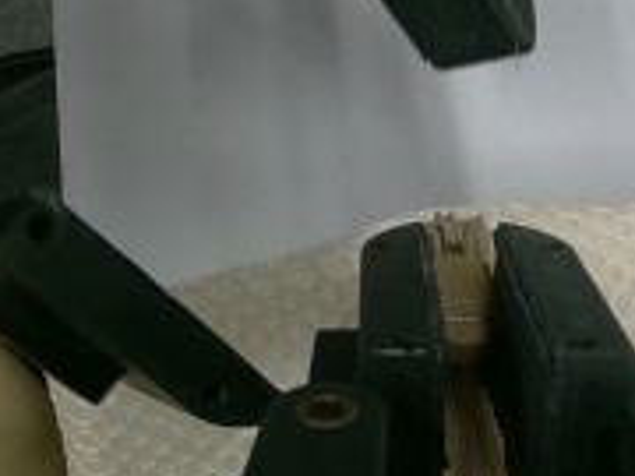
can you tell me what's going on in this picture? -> a close-up of dark gripper parts with a tan, fabric-like strip between two black jaws, over a textured off-white surface with a plain pale grey area behind it.
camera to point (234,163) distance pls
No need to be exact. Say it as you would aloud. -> Seventeen centimetres.
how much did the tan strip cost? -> can't tell from a photo
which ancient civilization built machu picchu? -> the inca
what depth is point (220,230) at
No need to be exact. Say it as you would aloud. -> Sixteen centimetres.
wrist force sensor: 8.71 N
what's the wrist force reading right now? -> 8.71 N
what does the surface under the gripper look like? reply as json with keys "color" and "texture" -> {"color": "off-white", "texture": "bumpy"}
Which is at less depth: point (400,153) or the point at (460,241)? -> The point at (460,241).
